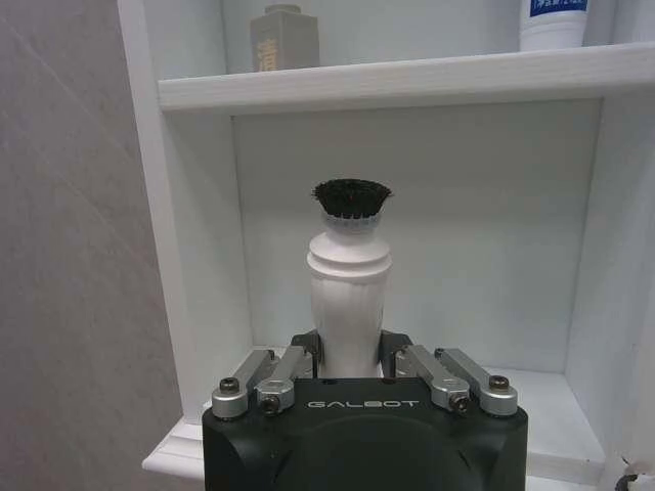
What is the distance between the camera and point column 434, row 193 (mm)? 294 millimeters
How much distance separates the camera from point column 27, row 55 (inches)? 13.0 inches
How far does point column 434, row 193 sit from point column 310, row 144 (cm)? 10.0 centimeters
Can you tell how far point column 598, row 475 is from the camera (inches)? 9.1 inches
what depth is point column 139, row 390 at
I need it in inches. 15.9 inches
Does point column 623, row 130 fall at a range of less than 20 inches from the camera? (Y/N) Y
